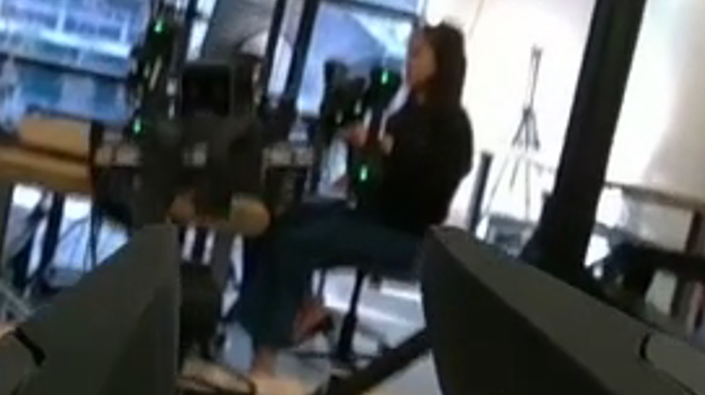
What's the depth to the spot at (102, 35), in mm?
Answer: In this image, the depth of the spot at (102, 35) is roughly 4504 mm.
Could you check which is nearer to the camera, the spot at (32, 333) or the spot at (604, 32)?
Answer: Between the spot at (32, 333) and the spot at (604, 32), the lens is nearest to the spot at (32, 333).
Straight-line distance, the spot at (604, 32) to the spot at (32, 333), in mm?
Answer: From the spot at (604, 32) to the spot at (32, 333) it is 814 mm.
